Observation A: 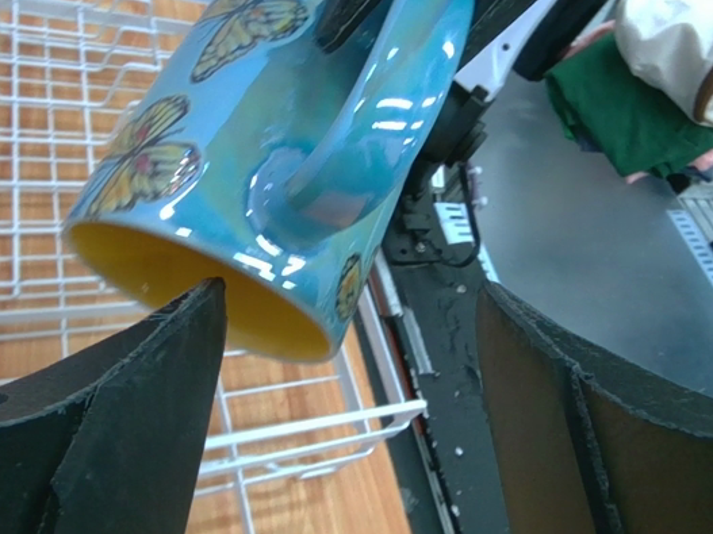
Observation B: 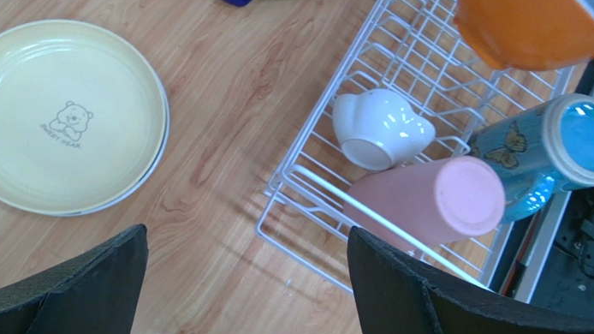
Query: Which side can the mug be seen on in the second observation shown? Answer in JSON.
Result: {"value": "right"}
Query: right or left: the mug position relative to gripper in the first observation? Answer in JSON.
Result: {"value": "left"}
